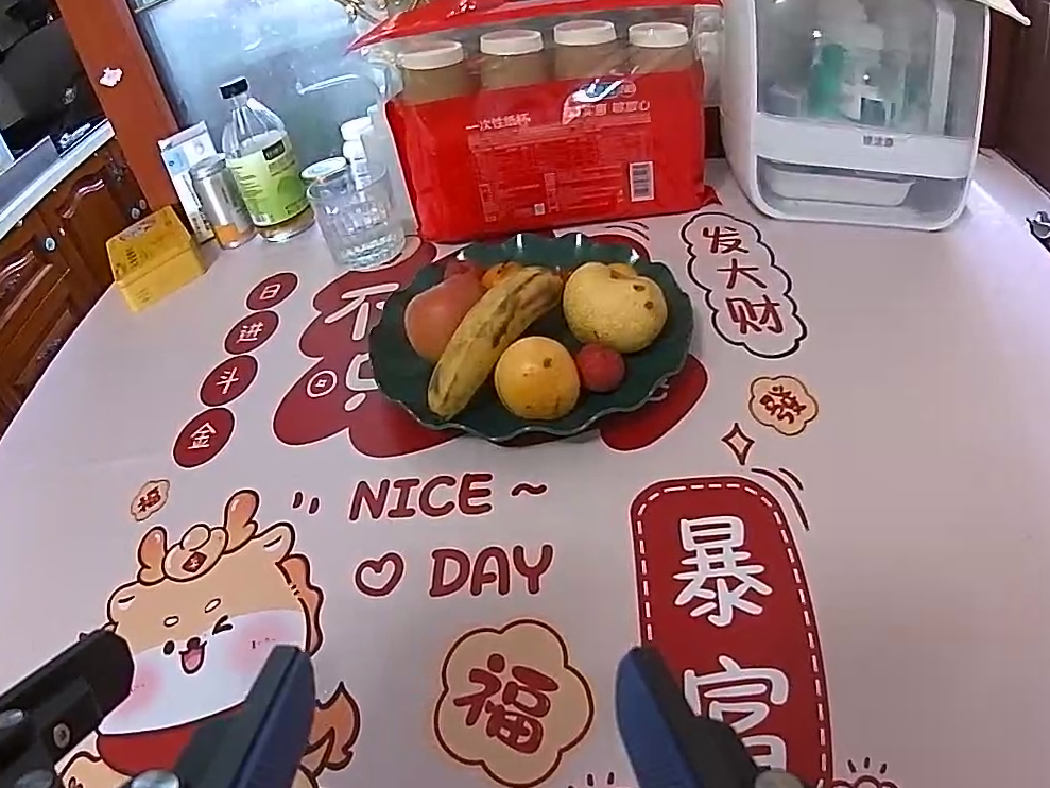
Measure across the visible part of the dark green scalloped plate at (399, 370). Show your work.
Actual size: about 23.7 cm
Edge pixels: (368, 352), (692, 321)
Apparent size = sqrt((692 - 368)^2 + (352 - 321)^2) = 325 px
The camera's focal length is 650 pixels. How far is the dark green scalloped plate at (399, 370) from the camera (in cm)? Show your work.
Depth = focal length * actual size / apparent size = 650 * 23.7 / 325 = 47.4 cm
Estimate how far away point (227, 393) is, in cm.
52.2
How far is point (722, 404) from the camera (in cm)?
41.0
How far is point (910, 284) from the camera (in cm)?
45.4
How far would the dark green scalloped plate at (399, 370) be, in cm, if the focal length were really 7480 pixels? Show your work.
Depth = focal length * actual size / apparent size = 7480 * 23.7 / 325 = 545.5 cm
